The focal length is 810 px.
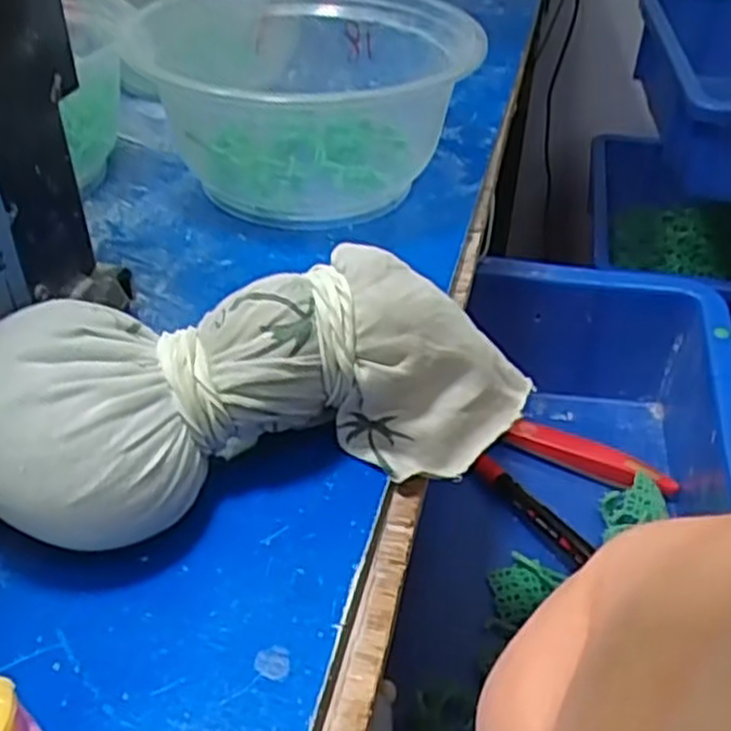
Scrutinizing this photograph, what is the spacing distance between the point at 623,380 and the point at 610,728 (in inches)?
14.32

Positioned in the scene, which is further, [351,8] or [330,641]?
[351,8]

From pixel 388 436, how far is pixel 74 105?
208mm

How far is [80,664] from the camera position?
6.79 inches

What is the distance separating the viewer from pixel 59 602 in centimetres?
18.4

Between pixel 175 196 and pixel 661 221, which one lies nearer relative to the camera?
pixel 175 196

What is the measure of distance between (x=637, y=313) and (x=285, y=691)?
291 millimetres

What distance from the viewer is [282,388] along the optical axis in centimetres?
19.7

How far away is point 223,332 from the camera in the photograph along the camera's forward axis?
0.196 m

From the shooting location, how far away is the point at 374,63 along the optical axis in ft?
1.198

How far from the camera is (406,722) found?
0.944 feet

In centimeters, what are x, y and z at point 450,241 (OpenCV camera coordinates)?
(3.3, -4.8, 31.4)

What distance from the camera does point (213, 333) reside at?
0.197 m

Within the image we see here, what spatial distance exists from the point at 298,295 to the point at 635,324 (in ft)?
0.828

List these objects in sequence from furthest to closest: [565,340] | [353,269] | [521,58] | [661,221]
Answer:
1. [661,221]
2. [521,58]
3. [565,340]
4. [353,269]

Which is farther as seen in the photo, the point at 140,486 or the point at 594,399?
the point at 594,399

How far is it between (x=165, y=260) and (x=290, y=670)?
0.568 feet

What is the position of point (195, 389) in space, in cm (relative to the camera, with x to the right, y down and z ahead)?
(-4.0, 0.6, 19.1)

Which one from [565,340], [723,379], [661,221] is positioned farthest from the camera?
[661,221]

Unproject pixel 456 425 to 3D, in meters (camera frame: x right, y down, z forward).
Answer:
(0.025, 0.016, 0.221)

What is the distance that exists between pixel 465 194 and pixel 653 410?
17.3 centimetres

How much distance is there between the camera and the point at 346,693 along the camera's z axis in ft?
0.568

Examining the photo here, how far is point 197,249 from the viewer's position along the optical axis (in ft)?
0.991
